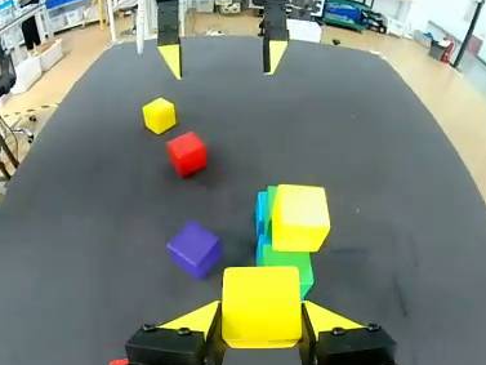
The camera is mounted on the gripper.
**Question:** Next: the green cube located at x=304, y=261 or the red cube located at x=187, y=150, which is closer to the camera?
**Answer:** The green cube is closest.

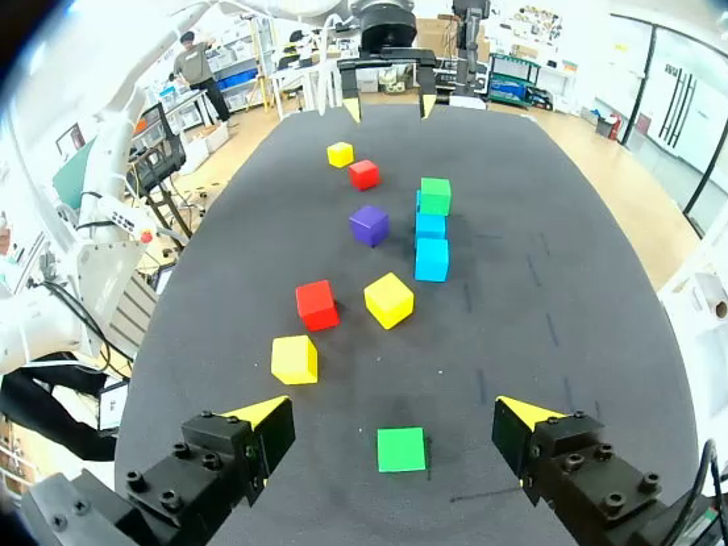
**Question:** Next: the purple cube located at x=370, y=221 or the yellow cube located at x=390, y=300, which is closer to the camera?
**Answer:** The yellow cube is closest.

